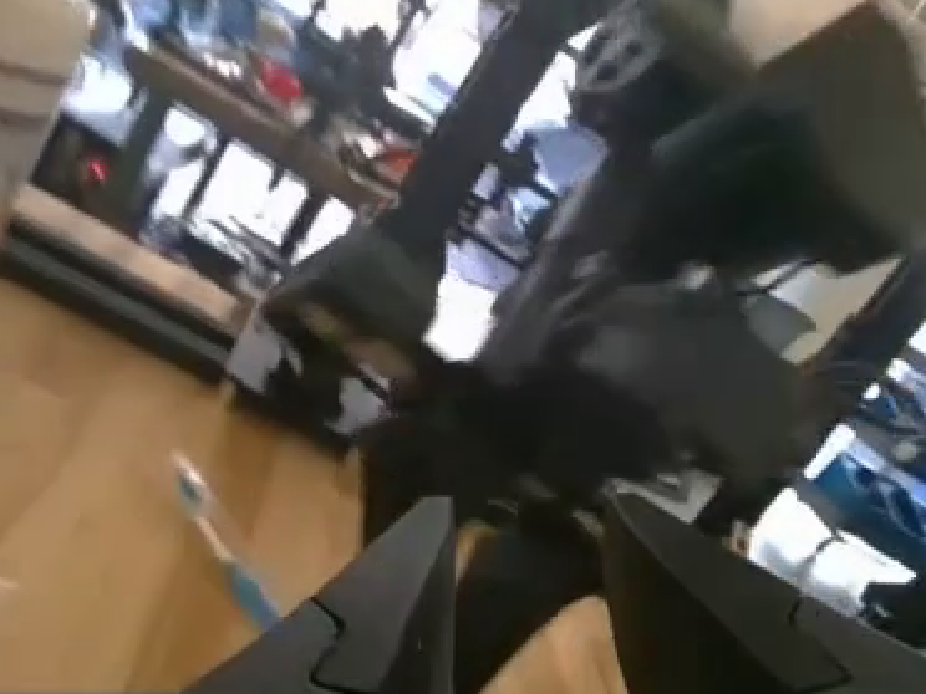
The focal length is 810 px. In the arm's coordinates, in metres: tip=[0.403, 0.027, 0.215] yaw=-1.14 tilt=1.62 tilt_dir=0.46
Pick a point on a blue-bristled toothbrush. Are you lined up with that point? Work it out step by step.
Blue-bristled toothbrush: at (195, 496)
Spot straight below the gripper: below the picture
Error right in the picture ≈ -0.062 m
Error up in the picture ≈ 0.316 m
Picture right, in the arm's axes = (cos(yaw), sin(yaw)) = (cos(-1.14), sin(-1.14)) = (0.418, -0.909)
Picture up, in the arm's axes = (-sin(yaw), cos(yaw)) = (0.909, 0.418)
Move = error right × picture right + error up × picture up = -0.062 × (0.418, -0.909) + 0.316 × (0.909, 0.418) = (0.261, 0.188) m
New position = tip + move = (0.403, 0.027) + (0.261, 0.188) = (0.664, 0.215) m
Distance to move = √(0.261² + 0.188²) = 0.322 m
Lined up (within 0.02 m)? 0.322 ≥ 0.02, so no
